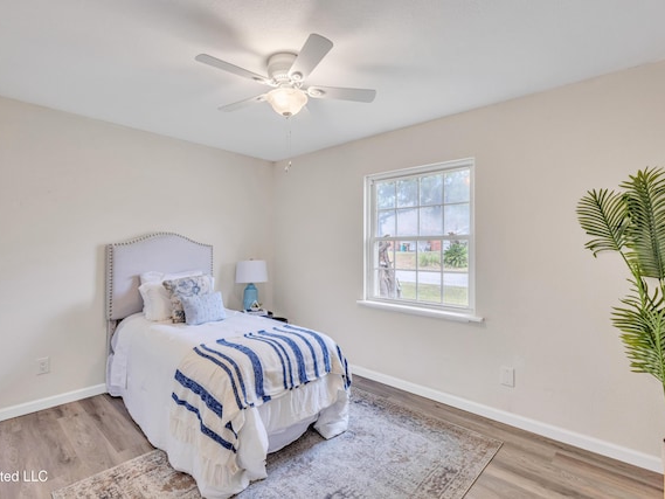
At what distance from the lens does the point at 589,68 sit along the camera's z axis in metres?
2.23

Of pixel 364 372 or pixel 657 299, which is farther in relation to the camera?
pixel 364 372

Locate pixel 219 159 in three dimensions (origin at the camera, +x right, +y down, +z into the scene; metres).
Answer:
(-1.29, -1.02, 3.94)

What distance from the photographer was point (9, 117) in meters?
2.60

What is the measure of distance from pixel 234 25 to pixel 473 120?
1977 mm

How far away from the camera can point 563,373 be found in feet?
8.13

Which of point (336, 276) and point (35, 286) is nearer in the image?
point (35, 286)

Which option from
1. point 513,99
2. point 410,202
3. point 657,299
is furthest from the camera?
point 410,202

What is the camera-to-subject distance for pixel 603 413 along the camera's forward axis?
2.34 metres

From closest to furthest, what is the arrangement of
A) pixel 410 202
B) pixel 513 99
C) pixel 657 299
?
1. pixel 657 299
2. pixel 513 99
3. pixel 410 202

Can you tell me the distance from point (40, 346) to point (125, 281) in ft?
2.57

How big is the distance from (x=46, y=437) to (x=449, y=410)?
2.97 meters

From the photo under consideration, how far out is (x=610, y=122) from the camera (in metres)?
2.32

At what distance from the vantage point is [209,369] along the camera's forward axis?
1976 mm

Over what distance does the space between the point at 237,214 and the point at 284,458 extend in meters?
2.73

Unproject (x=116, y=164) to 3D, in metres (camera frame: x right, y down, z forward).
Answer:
(-1.98, -0.78, 3.14)

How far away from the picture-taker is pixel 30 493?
1831 millimetres

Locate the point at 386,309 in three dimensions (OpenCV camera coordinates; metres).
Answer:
(0.51, 0.57, 3.38)

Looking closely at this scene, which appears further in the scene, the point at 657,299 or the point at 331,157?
the point at 331,157

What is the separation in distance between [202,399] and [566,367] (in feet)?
7.80

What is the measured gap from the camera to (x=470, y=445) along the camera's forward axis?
7.87 feet

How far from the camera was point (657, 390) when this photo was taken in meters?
2.18

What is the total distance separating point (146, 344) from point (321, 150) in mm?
2625
